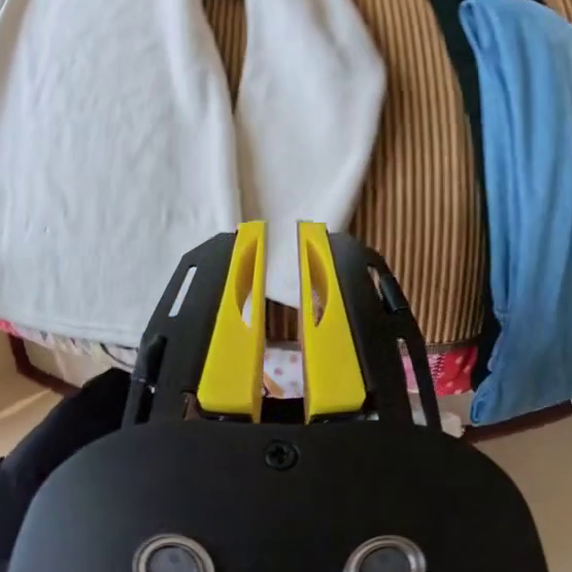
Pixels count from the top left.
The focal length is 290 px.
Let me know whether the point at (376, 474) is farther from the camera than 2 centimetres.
Yes.
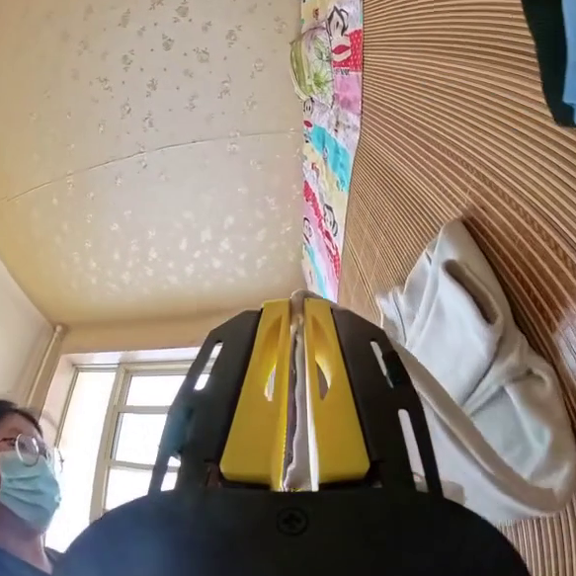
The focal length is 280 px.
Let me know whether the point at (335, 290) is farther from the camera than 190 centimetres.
No.
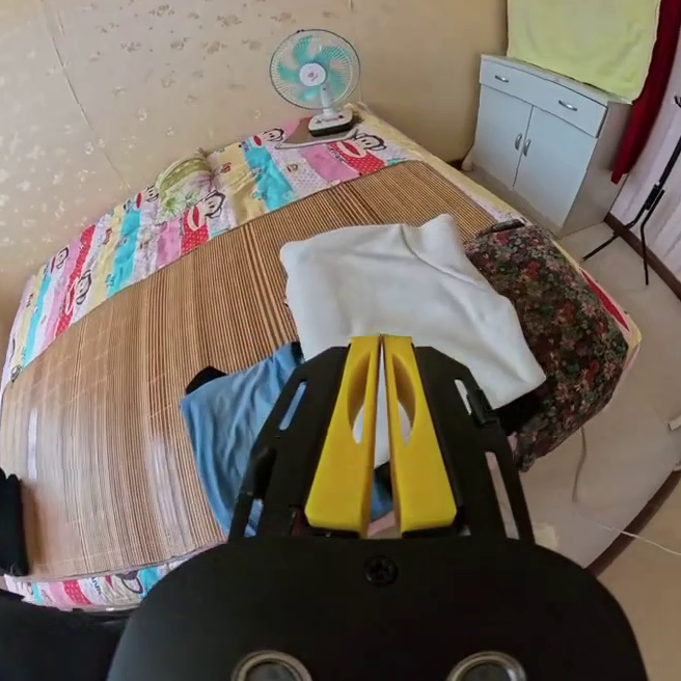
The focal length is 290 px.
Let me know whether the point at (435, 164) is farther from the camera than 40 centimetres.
Yes.
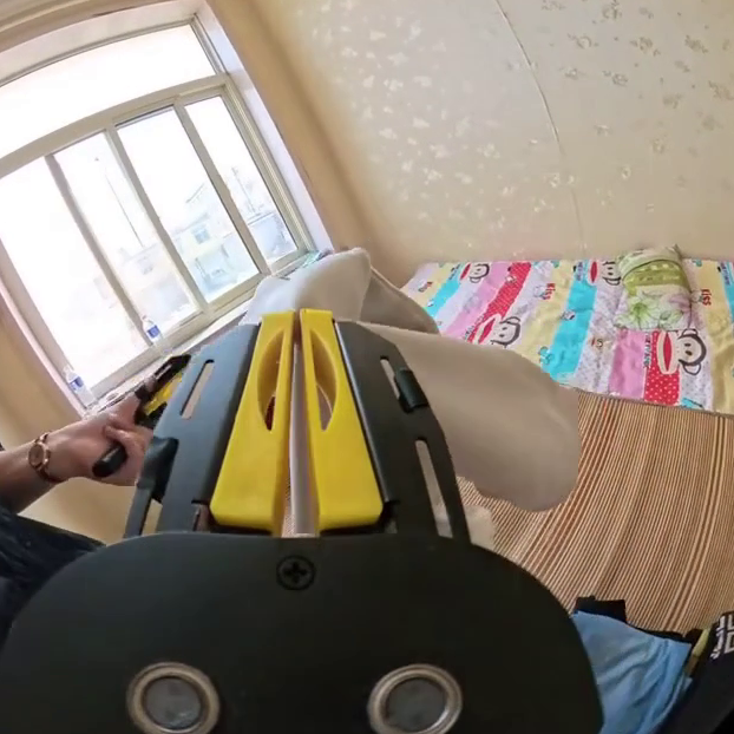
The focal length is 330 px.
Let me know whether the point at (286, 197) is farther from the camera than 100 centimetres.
Yes.
